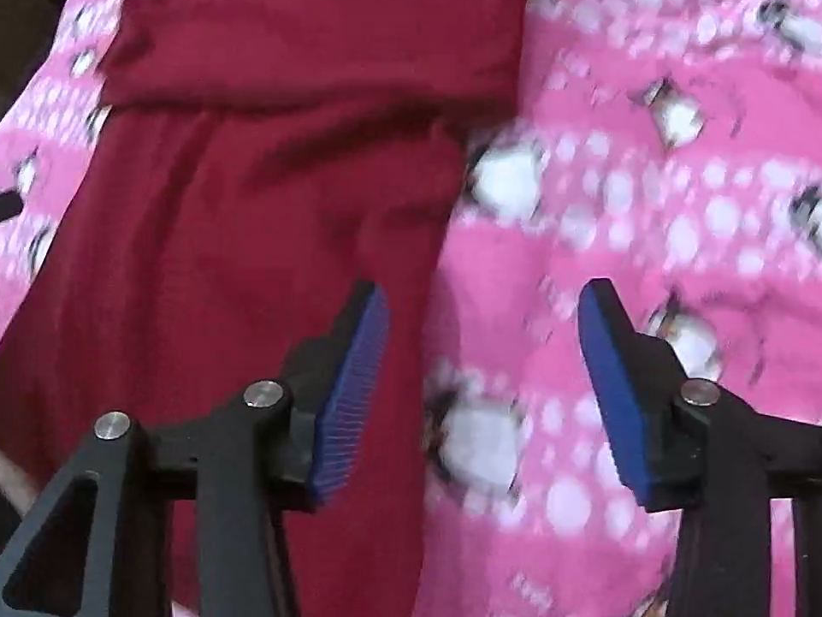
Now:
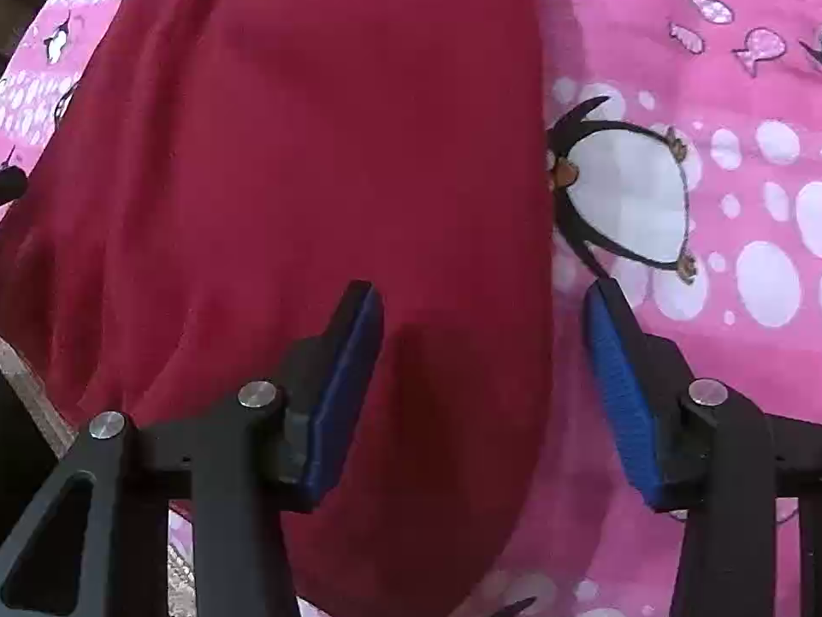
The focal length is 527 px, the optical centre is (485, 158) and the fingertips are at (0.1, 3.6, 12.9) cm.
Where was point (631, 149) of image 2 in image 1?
[484, 418]
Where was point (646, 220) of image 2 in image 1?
[490, 464]
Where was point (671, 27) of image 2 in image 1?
[526, 323]
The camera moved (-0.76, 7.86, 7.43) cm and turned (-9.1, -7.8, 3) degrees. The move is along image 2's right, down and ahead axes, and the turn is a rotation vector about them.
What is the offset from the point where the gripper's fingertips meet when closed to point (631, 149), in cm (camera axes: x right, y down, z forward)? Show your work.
Match in image 1: (484, 418)
Lens distortion: too large to triangulate
Depth ~ 14.4 cm
Right of the camera = (x - centre x) * depth / focal length = (631 - 485) * 14.4 / 527 = 4.0 cm
Down from the camera = (y - centre y) * depth / focal length = (149 - 158) * 14.4 / 527 = -0.2 cm
From the fingertips = (right, down, depth) - fingertips = (4.0, -0.2, 14.4) - (0.1, 3.6, 12.9) = (3.9, -3.8, 1.5) cm
Between the fingers? no
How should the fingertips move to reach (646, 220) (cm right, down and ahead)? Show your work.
Match in image 1: (490, 464)
Lens distortion: too large to triangulate
Depth ~ 13.4 cm
Right of the camera = (x - centre x) * depth / focal length = (646 - 485) * 13.4 / 527 = 4.1 cm
Down from the camera = (y - centre y) * depth / focal length = (220 - 158) * 13.4 / 527 = 1.6 cm
From the fingertips = (right, down, depth) - fingertips = (4.1, 1.6, 13.4) - (0.1, 3.6, 12.9) = (4.0, -2.0, 0.5) cm
Between the fingers? no
